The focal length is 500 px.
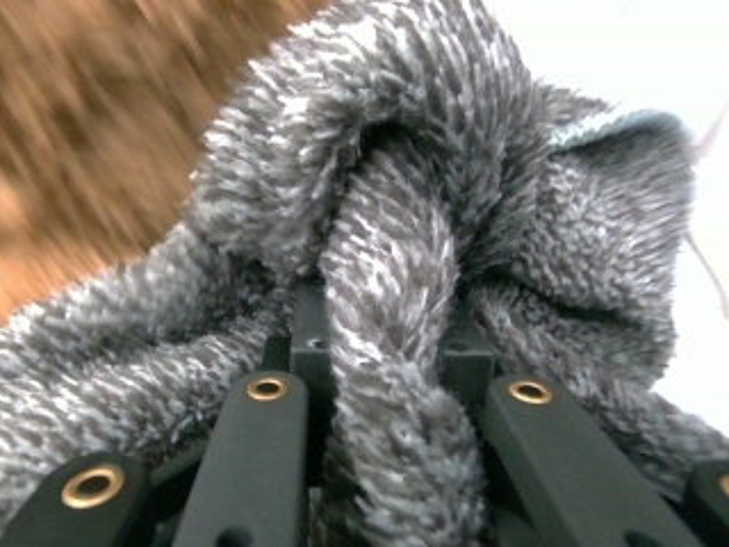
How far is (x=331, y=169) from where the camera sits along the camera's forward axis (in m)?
0.077

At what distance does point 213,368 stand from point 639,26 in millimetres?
410

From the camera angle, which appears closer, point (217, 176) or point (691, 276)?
point (217, 176)

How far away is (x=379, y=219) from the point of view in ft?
0.254

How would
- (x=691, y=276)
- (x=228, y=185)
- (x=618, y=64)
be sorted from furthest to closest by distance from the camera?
(x=618, y=64)
(x=691, y=276)
(x=228, y=185)

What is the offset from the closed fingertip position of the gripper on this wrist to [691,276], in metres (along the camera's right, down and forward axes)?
(0.143, -0.005, 0.115)

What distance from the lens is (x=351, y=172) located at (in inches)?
3.12

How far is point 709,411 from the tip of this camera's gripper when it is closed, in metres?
0.154

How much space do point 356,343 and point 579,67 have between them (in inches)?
13.79

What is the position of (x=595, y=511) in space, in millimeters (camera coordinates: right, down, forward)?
(23, 24, 52)

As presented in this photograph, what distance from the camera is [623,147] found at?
10.3cm

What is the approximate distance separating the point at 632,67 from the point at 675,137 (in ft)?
0.926

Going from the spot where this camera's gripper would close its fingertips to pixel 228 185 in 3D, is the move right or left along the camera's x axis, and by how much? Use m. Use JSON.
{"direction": "left", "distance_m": 0.022}

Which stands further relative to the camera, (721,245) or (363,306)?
(721,245)

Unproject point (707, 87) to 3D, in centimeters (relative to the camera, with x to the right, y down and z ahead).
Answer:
(20.1, -11.0, 31.0)

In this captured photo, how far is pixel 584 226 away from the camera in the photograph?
0.312ft

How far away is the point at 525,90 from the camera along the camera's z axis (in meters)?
0.082

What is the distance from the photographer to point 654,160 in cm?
10.3

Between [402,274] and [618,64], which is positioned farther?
[618,64]

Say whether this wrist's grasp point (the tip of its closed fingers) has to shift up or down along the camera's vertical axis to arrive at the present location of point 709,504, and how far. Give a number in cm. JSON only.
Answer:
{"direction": "down", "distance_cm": 1.8}

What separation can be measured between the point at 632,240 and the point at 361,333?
0.059 meters

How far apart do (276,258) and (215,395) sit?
0.085 feet

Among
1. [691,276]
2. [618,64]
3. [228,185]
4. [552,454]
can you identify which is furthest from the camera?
[618,64]

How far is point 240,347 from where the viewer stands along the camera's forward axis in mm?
90

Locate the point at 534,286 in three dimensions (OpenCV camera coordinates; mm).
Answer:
(31, 2, 96)

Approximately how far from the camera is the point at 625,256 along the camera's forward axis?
0.096 m

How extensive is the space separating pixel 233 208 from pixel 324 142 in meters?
0.021
